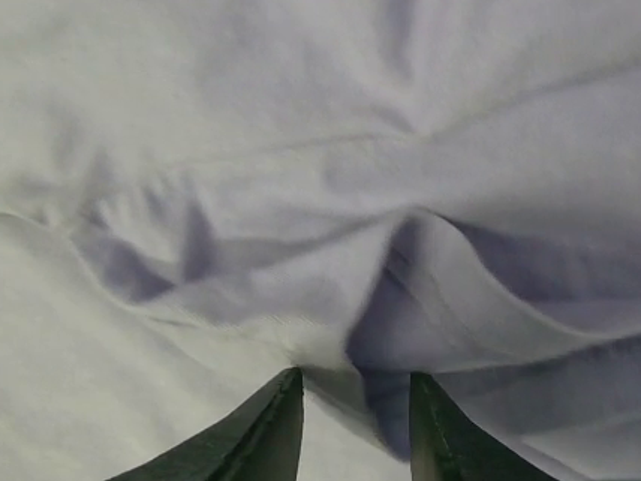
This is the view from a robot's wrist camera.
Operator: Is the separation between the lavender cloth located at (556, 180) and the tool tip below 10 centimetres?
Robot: Yes.
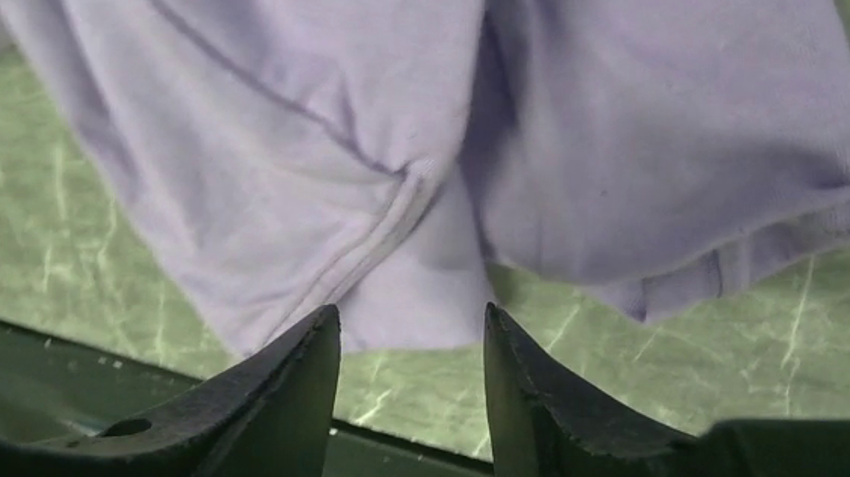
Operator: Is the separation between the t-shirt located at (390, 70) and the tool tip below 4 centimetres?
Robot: No.
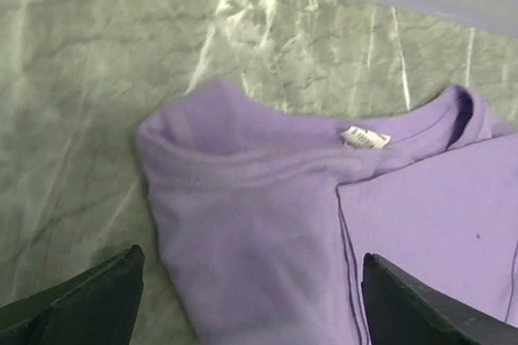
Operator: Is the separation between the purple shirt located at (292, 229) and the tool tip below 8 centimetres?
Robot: Yes.
